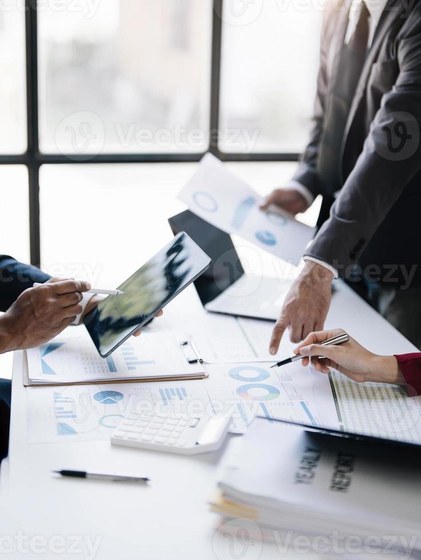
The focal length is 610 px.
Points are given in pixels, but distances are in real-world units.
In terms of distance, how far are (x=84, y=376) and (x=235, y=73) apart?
2.14m

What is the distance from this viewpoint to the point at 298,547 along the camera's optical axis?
870 millimetres

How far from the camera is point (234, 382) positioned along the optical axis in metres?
1.34

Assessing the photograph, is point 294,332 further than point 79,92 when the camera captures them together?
No

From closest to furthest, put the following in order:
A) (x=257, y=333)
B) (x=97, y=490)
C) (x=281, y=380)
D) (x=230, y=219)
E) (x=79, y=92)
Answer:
(x=97, y=490)
(x=281, y=380)
(x=257, y=333)
(x=230, y=219)
(x=79, y=92)

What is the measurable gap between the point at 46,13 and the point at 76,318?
1.74 meters

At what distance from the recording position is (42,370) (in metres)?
1.35

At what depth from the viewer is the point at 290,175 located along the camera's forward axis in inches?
135

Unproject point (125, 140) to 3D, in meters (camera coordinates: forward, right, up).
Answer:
(2.97, -0.41, 0.68)

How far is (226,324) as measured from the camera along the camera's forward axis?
1.67 meters

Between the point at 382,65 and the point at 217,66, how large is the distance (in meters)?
1.29

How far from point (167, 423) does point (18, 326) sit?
0.45 metres

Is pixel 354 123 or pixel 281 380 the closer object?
pixel 281 380

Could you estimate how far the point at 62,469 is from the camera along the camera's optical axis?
1.00 meters

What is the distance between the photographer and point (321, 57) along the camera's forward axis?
2.18 meters

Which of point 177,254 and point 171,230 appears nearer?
point 177,254

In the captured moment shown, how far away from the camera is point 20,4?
8.51ft

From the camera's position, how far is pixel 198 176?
6.55 ft

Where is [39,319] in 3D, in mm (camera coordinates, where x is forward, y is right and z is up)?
(1366, -382, -88)

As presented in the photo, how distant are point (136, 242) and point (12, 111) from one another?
90 centimetres

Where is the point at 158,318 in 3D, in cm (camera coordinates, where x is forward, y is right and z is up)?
(170, -15, -11)

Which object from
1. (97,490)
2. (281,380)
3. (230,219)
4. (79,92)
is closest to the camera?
(97,490)

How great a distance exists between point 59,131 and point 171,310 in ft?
4.83
